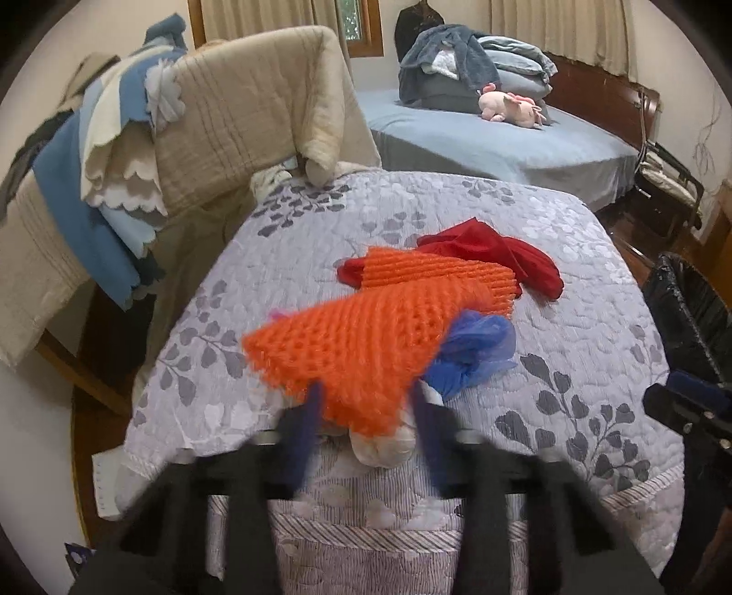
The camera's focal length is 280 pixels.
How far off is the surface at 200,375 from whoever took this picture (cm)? 22.7cm
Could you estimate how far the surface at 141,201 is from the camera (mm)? 284mm
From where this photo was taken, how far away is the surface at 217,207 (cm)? 148.6cm
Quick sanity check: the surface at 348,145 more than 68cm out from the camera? No
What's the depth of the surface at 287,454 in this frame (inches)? 2.9in
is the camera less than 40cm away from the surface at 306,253 Yes
